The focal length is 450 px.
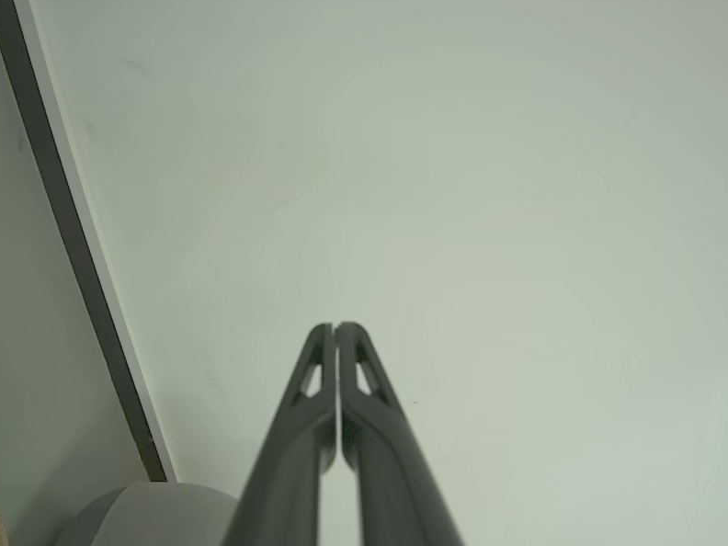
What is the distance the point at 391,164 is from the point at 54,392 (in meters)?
0.654

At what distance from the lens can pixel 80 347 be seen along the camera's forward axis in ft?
2.494

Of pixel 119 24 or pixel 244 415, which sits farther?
pixel 244 415

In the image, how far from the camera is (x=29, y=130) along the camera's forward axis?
0.646 meters

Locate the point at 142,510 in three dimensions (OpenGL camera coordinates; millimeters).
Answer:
(-344, -370, -647)

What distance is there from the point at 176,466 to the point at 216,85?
802 millimetres

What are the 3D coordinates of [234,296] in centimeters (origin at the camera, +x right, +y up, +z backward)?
(-22.7, -4.2, -78.0)

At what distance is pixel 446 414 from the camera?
902 millimetres

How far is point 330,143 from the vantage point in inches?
26.72

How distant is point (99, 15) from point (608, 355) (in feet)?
3.239

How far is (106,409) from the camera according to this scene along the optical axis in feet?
2.707

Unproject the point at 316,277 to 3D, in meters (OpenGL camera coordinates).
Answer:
(-0.080, -0.008, -0.769)

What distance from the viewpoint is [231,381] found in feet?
2.815

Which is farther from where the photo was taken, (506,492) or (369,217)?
(506,492)

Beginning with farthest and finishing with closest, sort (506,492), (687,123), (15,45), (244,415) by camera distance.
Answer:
1. (506,492)
2. (244,415)
3. (687,123)
4. (15,45)

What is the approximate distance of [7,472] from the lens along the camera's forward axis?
57.1cm

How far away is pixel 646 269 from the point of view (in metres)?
0.780

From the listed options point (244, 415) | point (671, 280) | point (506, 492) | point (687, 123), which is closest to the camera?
point (687, 123)

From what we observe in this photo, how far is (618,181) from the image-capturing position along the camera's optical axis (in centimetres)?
71.6

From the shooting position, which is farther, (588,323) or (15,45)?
(588,323)

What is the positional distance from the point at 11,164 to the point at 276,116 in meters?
0.394

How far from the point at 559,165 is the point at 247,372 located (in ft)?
2.107

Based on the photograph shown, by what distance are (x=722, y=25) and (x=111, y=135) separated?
2.826ft
